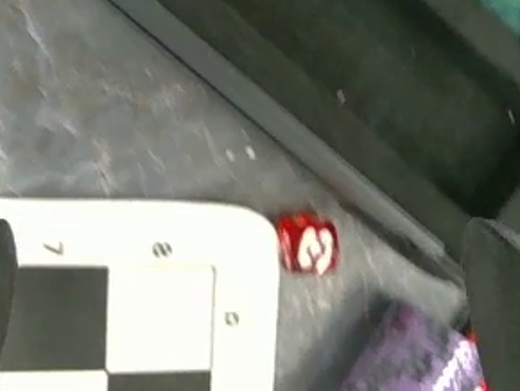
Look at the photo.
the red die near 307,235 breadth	0.02 meters
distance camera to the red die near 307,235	0.28 meters
